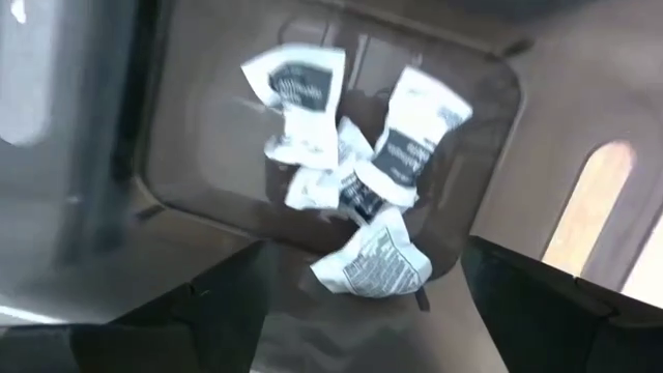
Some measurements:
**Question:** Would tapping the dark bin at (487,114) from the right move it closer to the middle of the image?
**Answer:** yes

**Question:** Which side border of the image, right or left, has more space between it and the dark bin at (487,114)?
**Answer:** left

